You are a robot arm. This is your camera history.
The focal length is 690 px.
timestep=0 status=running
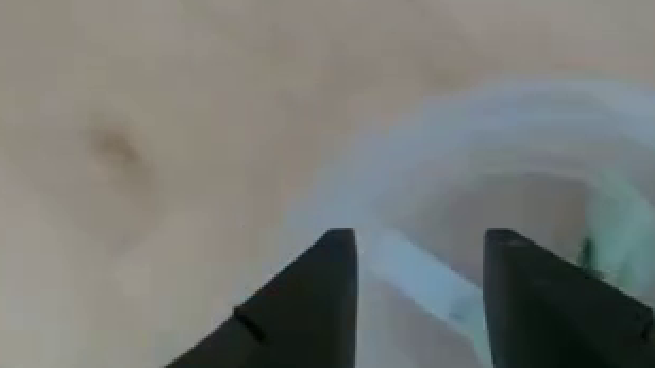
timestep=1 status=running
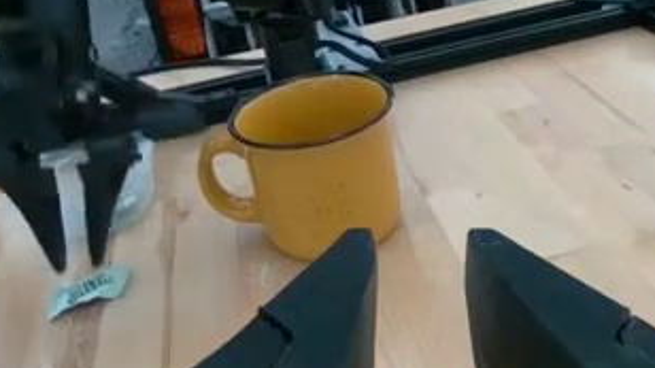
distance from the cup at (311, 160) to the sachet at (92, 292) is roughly 18.5 centimeters
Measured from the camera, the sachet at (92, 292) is 47.9 centimeters away.
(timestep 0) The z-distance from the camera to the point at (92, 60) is 18.7 centimeters.
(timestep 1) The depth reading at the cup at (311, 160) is 41.6 centimeters.
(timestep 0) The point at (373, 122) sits 17.0 centimeters from the camera.
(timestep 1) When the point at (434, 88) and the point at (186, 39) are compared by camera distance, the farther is the point at (186, 39).
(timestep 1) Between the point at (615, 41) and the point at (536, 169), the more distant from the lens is the point at (615, 41).
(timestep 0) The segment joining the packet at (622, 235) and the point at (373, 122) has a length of 6.4 centimeters.
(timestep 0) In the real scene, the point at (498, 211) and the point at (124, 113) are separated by 10.2 centimeters, point to point.
